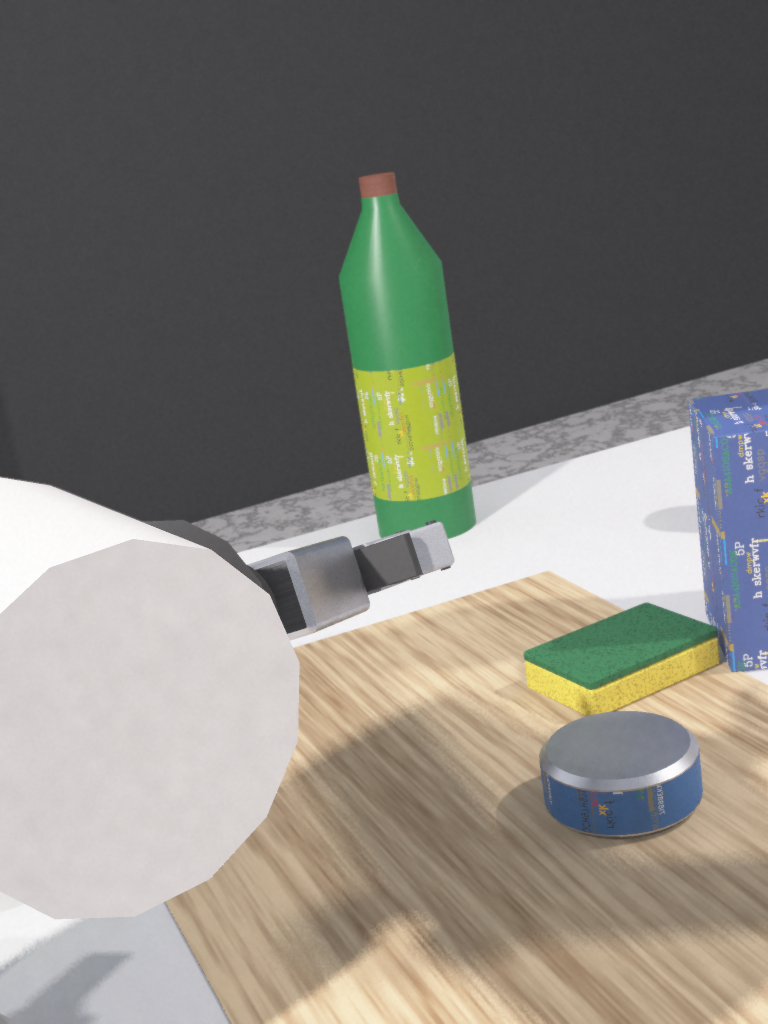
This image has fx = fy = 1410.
Looking at this photo, what's the depth of the point at (515, 738)? Report lengths in millimeters.
Answer: 853
The can at (621, 774) is how far from the sponge at (621, 659)? Report lengths in millimeters.
Answer: 160
Work out how far the bottle at (404, 369) is from the camera's viewpoint. Report lengths in millimeters.
Answer: 1175
What's the camera depth reading for the sponge at (621, 659)? Report lengths in millimeters.
Answer: 875
